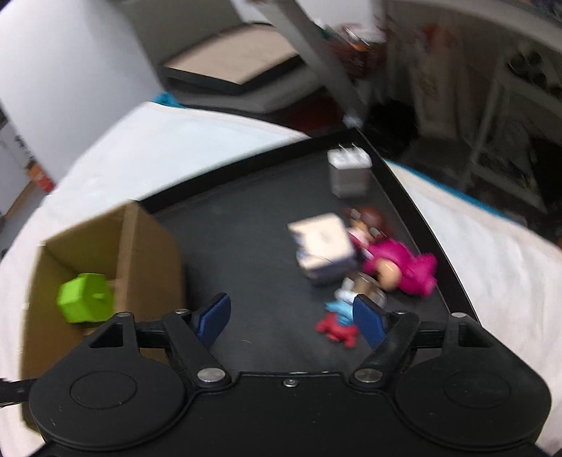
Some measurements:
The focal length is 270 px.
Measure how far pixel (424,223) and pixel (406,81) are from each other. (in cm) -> 62.7 cm.
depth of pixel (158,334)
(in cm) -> 8.2 cm.
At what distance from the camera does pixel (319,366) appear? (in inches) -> 7.6 in.
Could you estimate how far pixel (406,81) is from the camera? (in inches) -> 24.5 in.
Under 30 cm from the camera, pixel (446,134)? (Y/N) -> N.
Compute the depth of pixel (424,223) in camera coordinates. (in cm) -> 21.3 cm.
